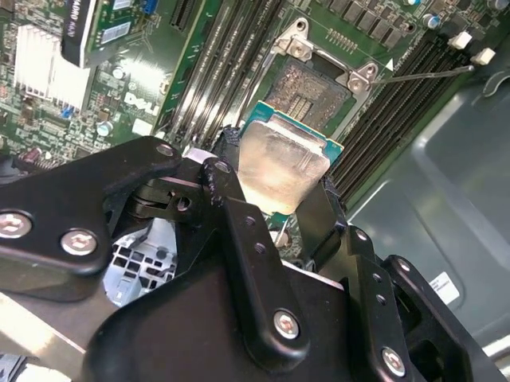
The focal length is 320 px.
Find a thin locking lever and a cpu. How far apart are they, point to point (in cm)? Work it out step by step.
Thin locking lever: pixel (422, 76), depth ≈ 20.7 cm
Cpu: pixel (283, 163), depth ≈ 14.3 cm
Gap in the image plane ≈ 11.7 cm
Depth gap = 20.7 − 14.3 = 6.4 cm
Straight-line distance = √(gap in the image plane² + depth gap²) = √(11.7² + 6.4²) = 13.3 cm
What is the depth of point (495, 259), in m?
0.154
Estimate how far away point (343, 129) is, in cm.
23.4
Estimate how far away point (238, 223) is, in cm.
8.3
